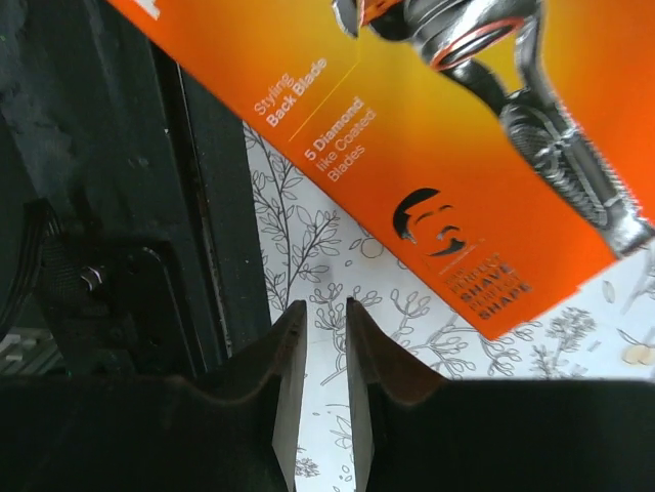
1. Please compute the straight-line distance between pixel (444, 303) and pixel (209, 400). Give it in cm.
14.2 cm
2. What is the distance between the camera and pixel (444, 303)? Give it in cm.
16.8 cm
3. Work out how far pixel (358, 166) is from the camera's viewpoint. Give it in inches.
4.6 in
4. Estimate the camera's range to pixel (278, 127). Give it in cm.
11.3 cm
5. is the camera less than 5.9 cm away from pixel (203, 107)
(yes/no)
no
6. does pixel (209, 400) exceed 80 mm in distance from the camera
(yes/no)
no
